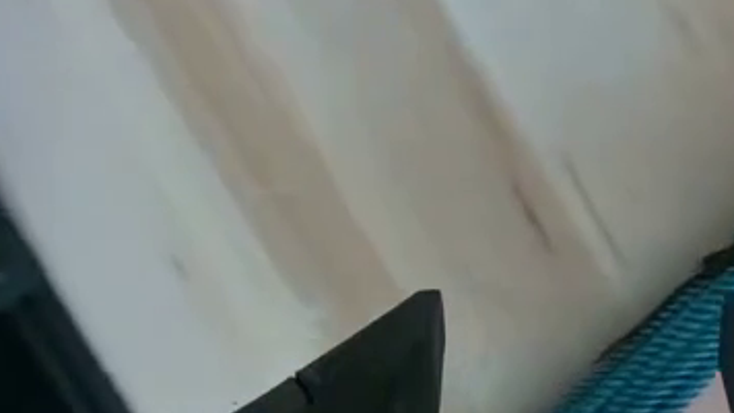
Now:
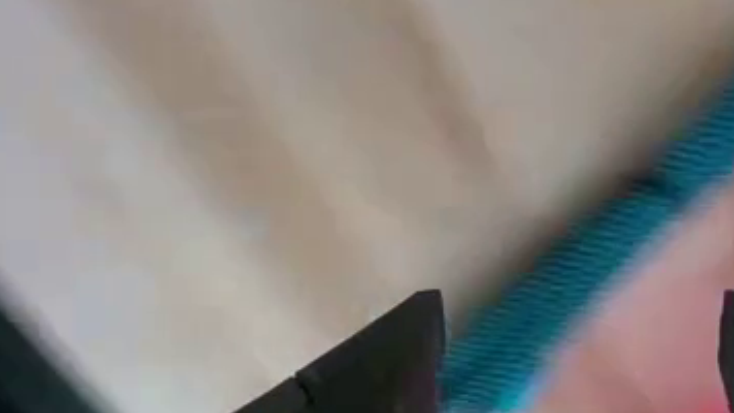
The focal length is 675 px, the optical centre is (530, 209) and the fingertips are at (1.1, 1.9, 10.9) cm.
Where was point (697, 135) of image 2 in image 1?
out of view
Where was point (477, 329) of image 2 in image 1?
out of view
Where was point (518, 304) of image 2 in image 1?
[587, 396]
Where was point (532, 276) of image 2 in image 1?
[602, 366]
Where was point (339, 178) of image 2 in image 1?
[410, 261]
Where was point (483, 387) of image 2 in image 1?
out of view
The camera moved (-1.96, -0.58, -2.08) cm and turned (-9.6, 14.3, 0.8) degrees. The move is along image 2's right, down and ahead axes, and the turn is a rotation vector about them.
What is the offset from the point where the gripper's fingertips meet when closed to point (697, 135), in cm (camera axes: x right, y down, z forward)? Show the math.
Same point in image 1: out of view, so can't triangulate
Depth ≈ 14.3 cm
Right of the camera = (x − centre x) × depth ÷ focal length = (697 − 530) × 14.3 ÷ 675 = 3.5 cm
Down from the camera = (y − centre y) × depth ÷ focal length = (135 − 209) × 14.3 ÷ 675 = -1.6 cm
Offset = (right, down, depth) − fingertips = (3.5, -1.6, 14.3) − (1.1, 1.9, 10.9) = (2.4, -3.5, 3.4) cm
Would closing now pinch that exact spot? no
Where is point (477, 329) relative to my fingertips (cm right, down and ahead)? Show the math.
Same point in image 1: out of view, so can't triangulate
Depth ≈ 16.0 cm
Right of the camera = (x − centre x) × depth ÷ focal length = (477 − 530) × 16.0 ÷ 675 = -1.3 cm
Down from the camera = (y − centre y) × depth ÷ focal length = (329 − 209) × 16.0 ÷ 675 = 2.8 cm
Offset = (right, down, depth) − fingertips = (-1.3, 2.8, 16.0) − (1.1, 1.9, 10.9) = (-2.4, 0.9, 5.1) cm
Would closing now pinch that exact spot? no
